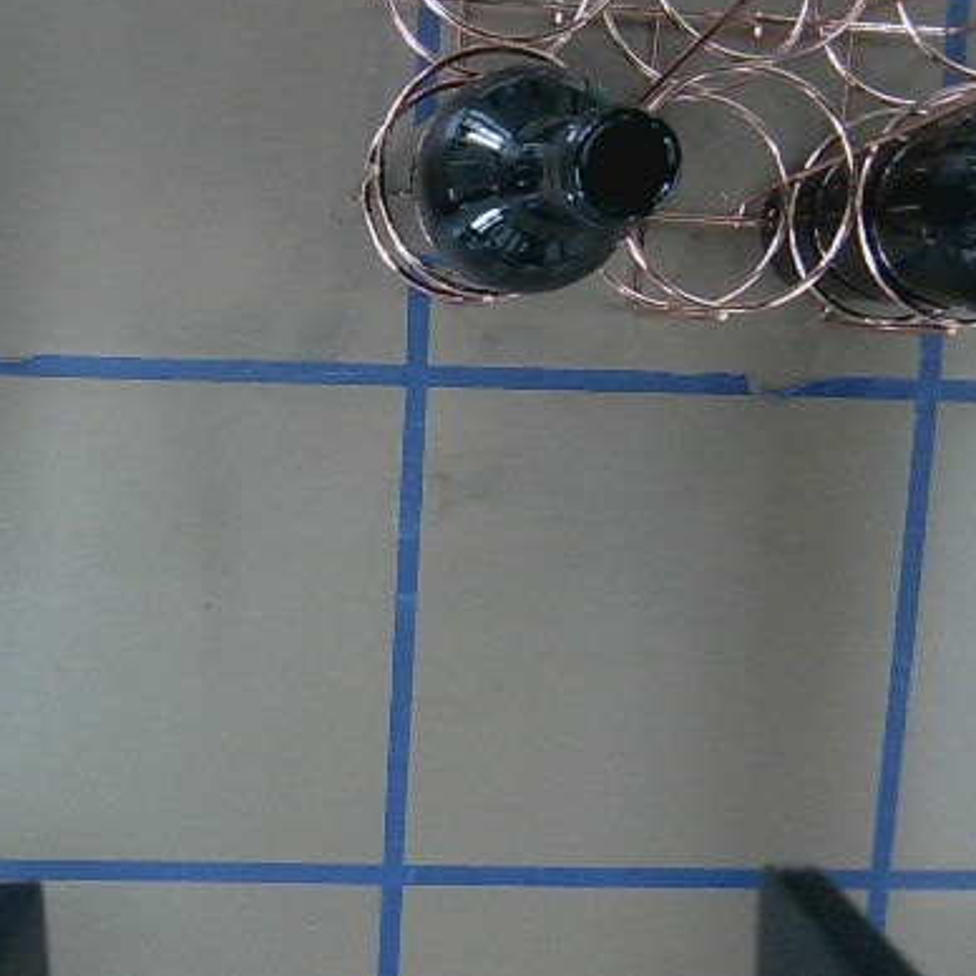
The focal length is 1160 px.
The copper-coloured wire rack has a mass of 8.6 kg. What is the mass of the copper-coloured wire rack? 8.6 kg
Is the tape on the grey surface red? No, the tape on the grey surface is blue.
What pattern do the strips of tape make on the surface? The strips cross each other to form a grid of large squares.
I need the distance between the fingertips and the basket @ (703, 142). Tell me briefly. 0.440 m away.
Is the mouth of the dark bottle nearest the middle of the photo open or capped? The mouth of that bottle is open, with no cap on it.
